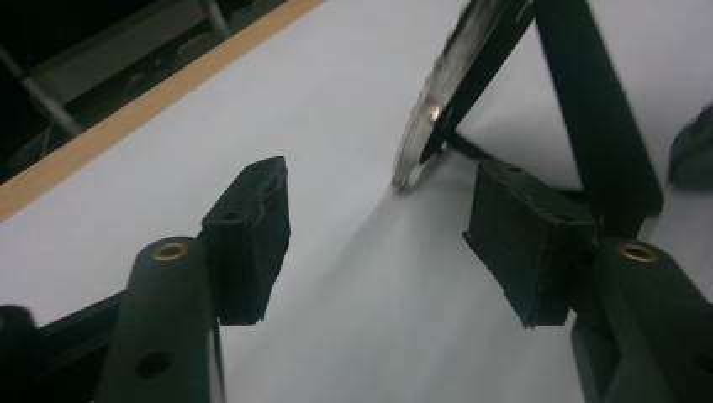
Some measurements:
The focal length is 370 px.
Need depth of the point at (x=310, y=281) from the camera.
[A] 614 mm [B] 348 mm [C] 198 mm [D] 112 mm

C

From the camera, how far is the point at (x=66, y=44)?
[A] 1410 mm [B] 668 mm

A

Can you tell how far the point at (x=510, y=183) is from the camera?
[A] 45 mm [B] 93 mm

B

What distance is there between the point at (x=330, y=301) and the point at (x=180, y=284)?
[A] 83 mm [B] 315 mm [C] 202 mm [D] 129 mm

D

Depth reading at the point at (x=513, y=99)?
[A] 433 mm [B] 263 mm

B

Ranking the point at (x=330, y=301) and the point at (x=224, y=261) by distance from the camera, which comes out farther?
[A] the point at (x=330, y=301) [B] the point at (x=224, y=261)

A

